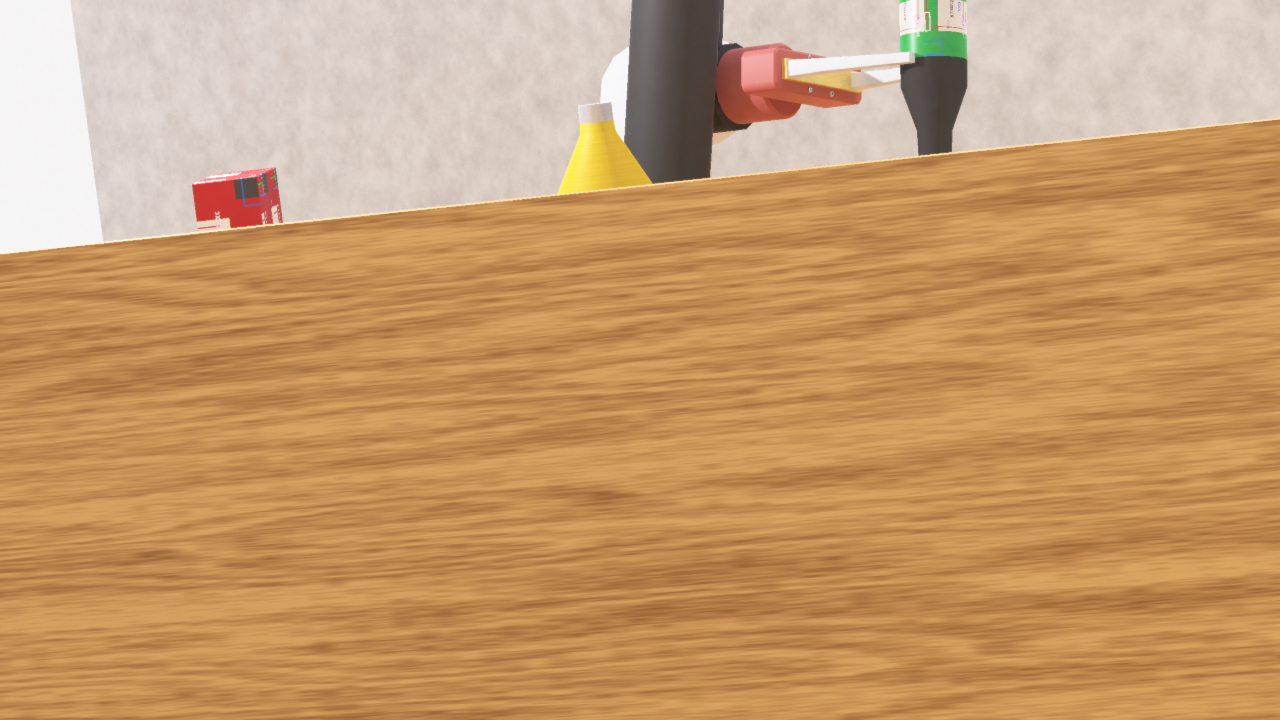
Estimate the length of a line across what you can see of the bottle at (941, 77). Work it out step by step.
Physical size ≈ 5.9 cm
Opposite edges: (900, 78), (967, 77)
Size in pixels = √((967 − 900)² + (78 − 77)²) = 67 px
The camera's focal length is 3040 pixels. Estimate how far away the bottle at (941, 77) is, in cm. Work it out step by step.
Depth = focal length × physical size / size in pixels = 3040 × 5.9 / 67 = 267.7 cm
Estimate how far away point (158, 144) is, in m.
7.759
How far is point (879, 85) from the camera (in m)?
2.816
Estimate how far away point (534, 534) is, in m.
2.081
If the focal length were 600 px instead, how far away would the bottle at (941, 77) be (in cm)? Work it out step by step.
Depth = focal length × physical size / size in pixels = 600 × 5.9 / 67 = 52.8 cm
